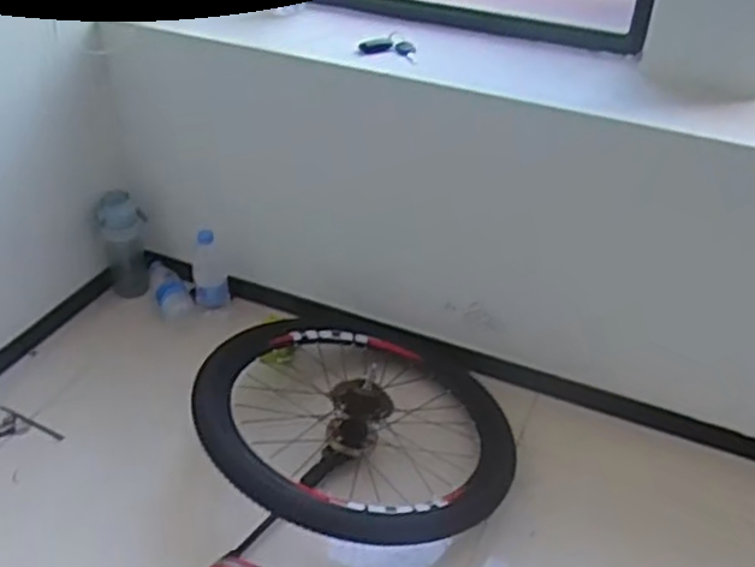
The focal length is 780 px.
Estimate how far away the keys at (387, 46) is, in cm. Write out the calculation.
Endpoints: (358, 43), (416, 52)
Actual size ≈ 9.7 cm
Size in pixels = √((416 - 358)² + (52 - 43)²) = 59 px
Distance from the camera = focal length · actual size / size in pixels = 780 · 9.7 / 59 = 128.2 cm
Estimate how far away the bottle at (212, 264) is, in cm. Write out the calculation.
Endpoints: (205, 229), (214, 308)
Actual size ≈ 15.8 cm
Size in pixels = √((214 - 205)² + (308 - 229)²) = 80 px
Distance from the camera = focal length · actual size / size in pixels = 780 · 15.8 / 80 = 154.1 cm
